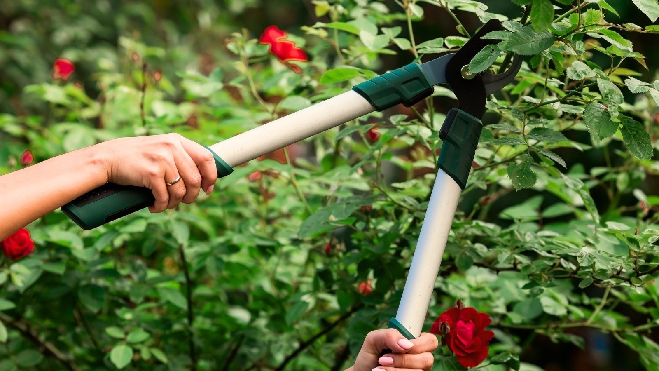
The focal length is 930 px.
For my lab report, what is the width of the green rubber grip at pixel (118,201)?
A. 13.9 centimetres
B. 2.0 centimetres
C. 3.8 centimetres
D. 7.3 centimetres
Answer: C
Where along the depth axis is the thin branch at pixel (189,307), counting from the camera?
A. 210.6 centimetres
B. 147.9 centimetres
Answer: B
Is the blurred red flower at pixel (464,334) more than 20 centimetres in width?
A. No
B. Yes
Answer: A
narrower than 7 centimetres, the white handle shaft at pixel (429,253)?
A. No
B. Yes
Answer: B
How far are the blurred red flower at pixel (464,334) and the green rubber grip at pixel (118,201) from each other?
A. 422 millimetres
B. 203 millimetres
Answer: A
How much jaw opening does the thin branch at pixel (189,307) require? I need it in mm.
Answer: 6 millimetres
